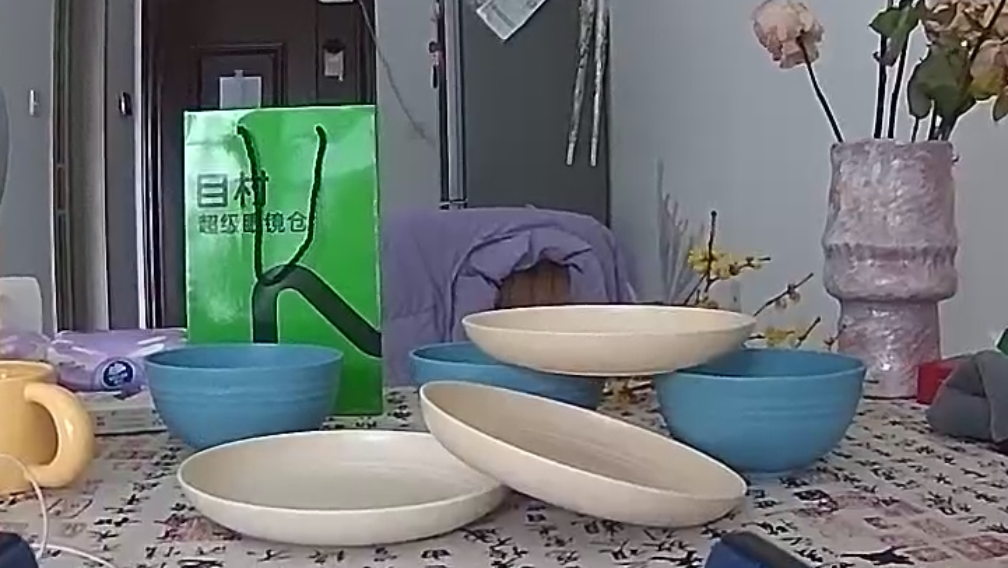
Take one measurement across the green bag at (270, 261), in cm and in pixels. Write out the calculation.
Actual span ≈ 16.7 cm
Edge pixels: (186, 264), (379, 259)
Span in the image = √((379 - 186)² + (264 - 259)²) = 193 px
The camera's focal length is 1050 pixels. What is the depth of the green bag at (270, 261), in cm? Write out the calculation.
Distance from the camera = focal length × actual span / span in the image = 1050 × 16.7 / 193 = 90.9 cm
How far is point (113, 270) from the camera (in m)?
4.654
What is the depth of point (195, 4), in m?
5.130
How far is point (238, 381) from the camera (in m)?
0.691
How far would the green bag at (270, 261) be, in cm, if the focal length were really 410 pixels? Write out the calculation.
Distance from the camera = focal length × actual span / span in the image = 410 × 16.7 / 193 = 35.5 cm
